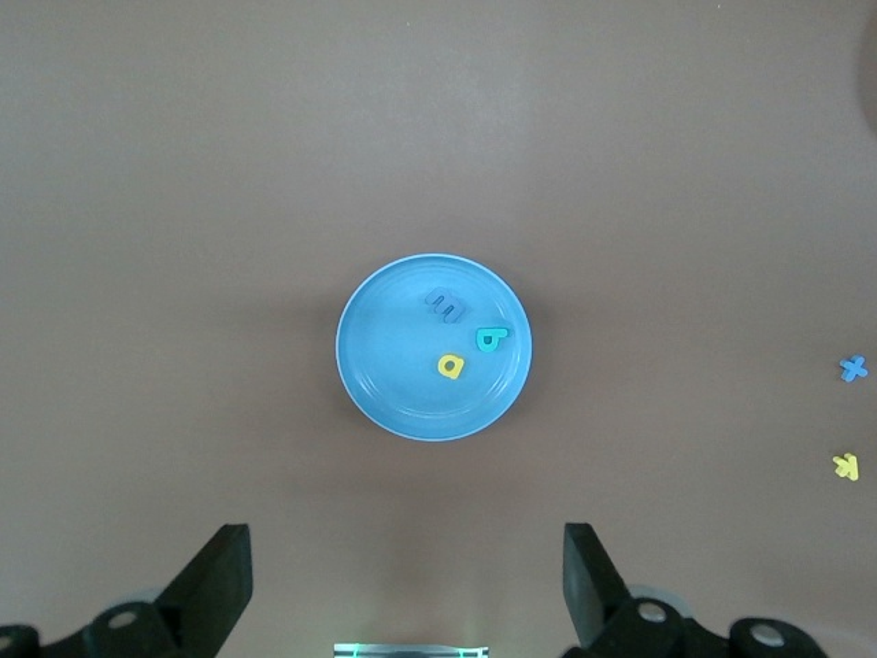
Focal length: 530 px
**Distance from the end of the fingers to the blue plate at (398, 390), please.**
roughly 40.0cm

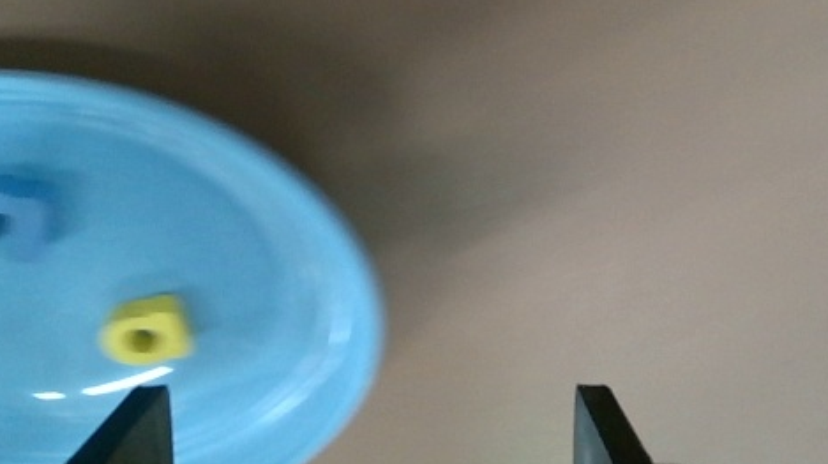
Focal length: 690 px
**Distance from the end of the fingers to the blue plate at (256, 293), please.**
roughly 7.4cm

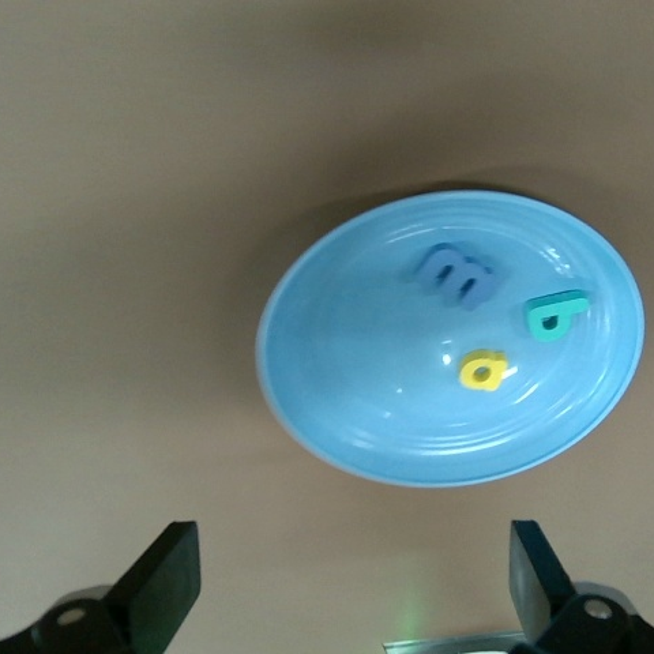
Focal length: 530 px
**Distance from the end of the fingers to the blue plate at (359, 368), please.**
roughly 14.3cm

